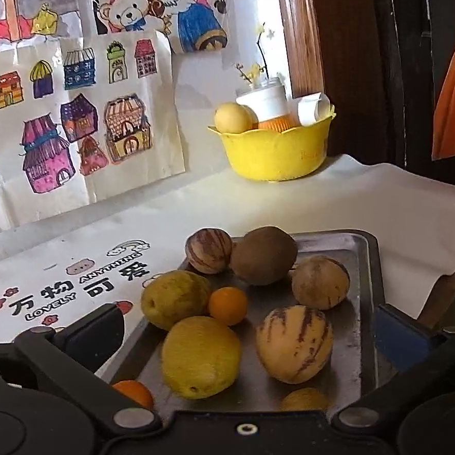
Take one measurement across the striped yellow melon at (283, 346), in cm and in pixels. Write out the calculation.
Actual size ≈ 5.0 cm
Opposite edges: (257, 351), (333, 339)
Apparent size = √((333 - 257)² + (351 - 339)²) = 77 px
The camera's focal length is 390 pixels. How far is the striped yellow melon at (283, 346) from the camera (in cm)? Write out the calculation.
Depth = focal length × actual size / apparent size = 390 × 5.0 / 77 = 25.3 cm
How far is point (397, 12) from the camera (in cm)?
71.9
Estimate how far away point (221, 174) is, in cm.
70.8
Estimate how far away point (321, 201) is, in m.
0.53
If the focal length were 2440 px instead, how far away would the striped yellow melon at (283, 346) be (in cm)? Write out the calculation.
Depth = focal length × actual size / apparent size = 2440 × 5.0 / 77 = 158.4 cm
